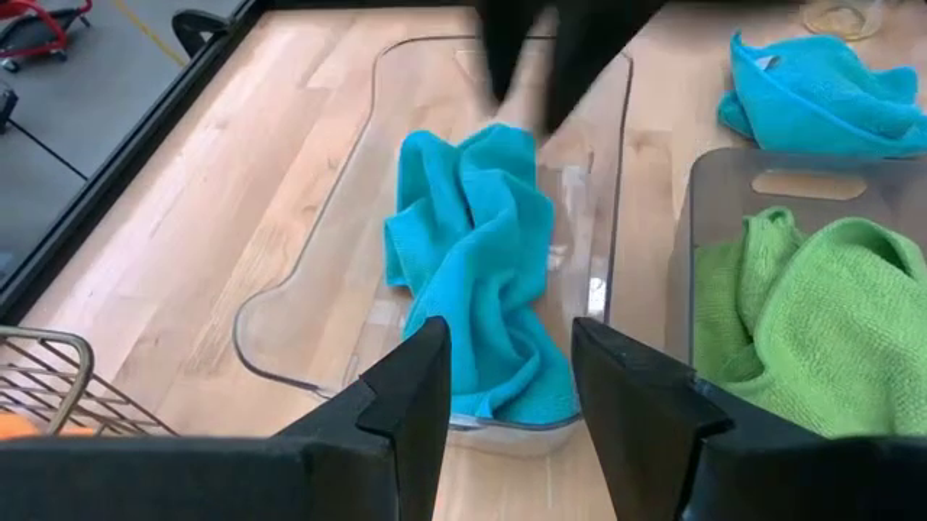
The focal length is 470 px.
the crumpled teal-blue microfiber towel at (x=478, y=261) distance (gripper tips) (inches): 6.6
